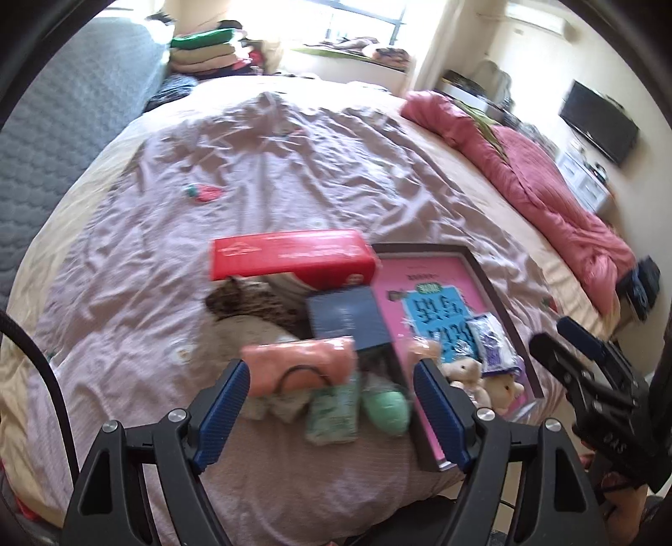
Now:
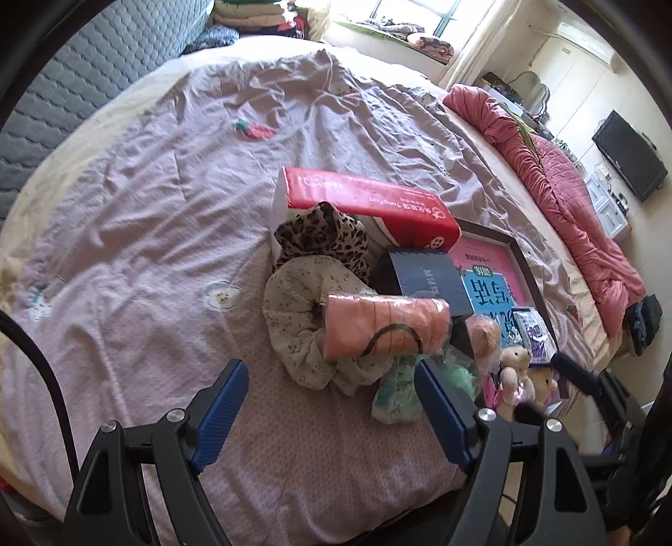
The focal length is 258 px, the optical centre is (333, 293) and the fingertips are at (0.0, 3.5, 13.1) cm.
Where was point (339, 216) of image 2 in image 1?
[245, 284]
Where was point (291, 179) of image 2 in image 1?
[215, 252]
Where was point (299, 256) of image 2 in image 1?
[224, 319]
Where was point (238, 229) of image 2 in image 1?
[193, 294]
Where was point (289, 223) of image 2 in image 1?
[211, 295]
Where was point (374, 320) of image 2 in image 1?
[281, 364]
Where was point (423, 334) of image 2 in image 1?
[327, 371]
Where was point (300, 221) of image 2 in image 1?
[218, 293]
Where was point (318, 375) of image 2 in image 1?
[251, 408]
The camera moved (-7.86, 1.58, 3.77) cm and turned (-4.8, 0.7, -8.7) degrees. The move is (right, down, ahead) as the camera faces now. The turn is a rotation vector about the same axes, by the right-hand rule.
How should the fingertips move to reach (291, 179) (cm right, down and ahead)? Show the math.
In image 1: (215, 252)
Lens distortion: too large to triangulate
Depth by eye ≈ 19.8 cm
Right of the camera ≈ -3.5 cm
Down from the camera ≈ -9.5 cm
From the fingertips = (right, down, depth) − fingertips = (-3.5, -9.5, 19.8) − (0.0, 3.5, 13.1) = (-3.5, -13.0, 6.7) cm
Is that point where the fingertips would close? no
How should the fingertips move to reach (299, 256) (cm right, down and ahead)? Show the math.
In image 1: (224, 319)
Lens distortion: too large to triangulate
Depth by eye ≈ 18.4 cm
Right of the camera = (x − centre x) × depth ÷ focal length = (299 − 333) × 18.4 ÷ 258 = -2.4 cm
Down from the camera = (y − centre y) × depth ÷ focal length = (256 − 293) × 18.4 ÷ 258 = -2.6 cm
From the fingertips = (right, down, depth) − fingertips = (-2.4, -2.6, 18.4) − (0.0, 3.5, 13.1) = (-2.4, -6.1, 5.3) cm
Is that point where the fingertips would close? no
